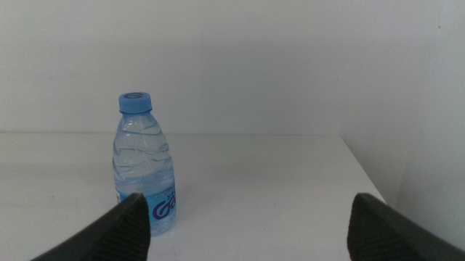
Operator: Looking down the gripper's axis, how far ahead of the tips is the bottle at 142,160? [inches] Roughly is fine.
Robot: 8 inches from the fingertips.
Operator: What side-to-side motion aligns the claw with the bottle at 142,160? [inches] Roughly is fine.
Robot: I'd say 4 inches left.
